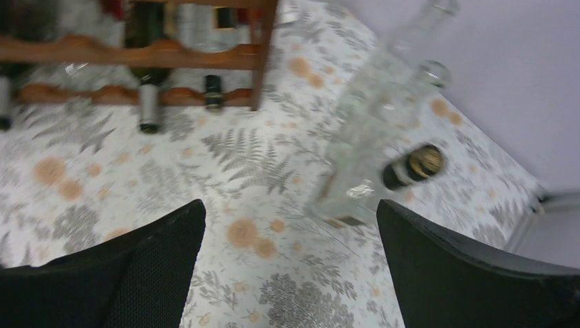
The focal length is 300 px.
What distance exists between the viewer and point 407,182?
0.819ft

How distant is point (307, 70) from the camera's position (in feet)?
1.837

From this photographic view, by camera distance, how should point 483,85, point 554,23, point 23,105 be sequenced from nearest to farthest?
point 554,23 < point 23,105 < point 483,85

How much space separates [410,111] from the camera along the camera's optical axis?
330 mm

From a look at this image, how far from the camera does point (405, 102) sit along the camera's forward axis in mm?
321

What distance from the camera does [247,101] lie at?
0.492 m

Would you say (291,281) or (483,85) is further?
(483,85)

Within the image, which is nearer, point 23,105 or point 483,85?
point 23,105

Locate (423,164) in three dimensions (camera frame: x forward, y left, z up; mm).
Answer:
(230, -103, 0)

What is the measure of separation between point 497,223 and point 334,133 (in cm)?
35.1

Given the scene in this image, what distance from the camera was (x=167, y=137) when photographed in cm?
47.8

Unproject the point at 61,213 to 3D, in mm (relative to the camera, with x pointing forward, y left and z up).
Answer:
(422, 321, -70)

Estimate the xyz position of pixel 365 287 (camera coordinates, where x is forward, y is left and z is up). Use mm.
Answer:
(475, -120, -197)

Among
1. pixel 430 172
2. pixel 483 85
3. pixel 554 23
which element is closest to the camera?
pixel 430 172

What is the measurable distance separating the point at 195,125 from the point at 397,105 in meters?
0.318

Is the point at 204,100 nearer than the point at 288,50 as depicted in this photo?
Yes

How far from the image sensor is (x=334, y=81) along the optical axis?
56.6 cm

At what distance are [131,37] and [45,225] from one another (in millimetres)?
291

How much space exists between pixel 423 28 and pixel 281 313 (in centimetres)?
42.2

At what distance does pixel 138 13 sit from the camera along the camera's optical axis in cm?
44.4

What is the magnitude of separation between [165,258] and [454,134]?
0.614 metres

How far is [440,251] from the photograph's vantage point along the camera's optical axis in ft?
0.281

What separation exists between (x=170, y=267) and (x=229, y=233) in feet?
1.184
